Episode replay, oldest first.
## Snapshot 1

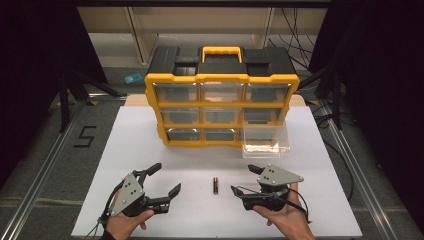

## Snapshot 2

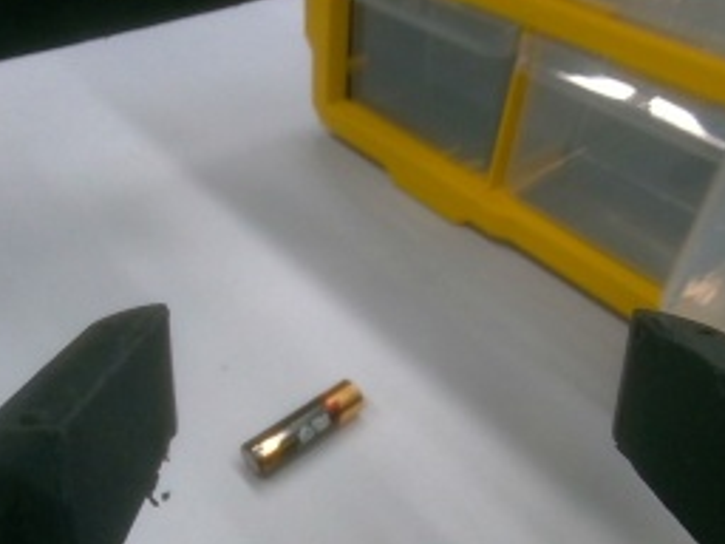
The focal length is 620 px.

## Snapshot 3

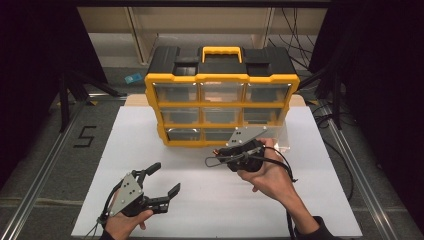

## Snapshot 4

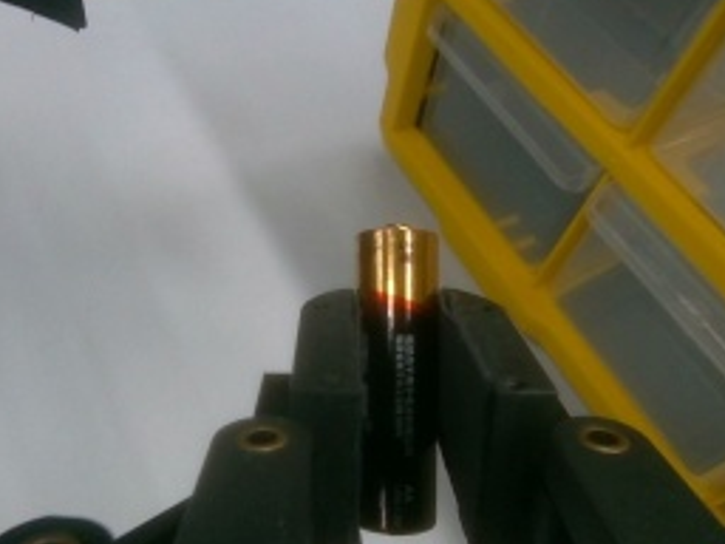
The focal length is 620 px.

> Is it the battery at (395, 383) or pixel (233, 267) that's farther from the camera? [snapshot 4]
pixel (233, 267)
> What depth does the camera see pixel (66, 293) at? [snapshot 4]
approximately 29.6 centimeters
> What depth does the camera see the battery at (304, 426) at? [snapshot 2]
approximately 22.1 centimeters
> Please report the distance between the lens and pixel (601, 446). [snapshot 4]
approximately 7.0 centimeters
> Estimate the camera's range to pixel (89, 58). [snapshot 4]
approximately 38.9 centimeters
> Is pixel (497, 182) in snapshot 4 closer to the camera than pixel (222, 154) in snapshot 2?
yes
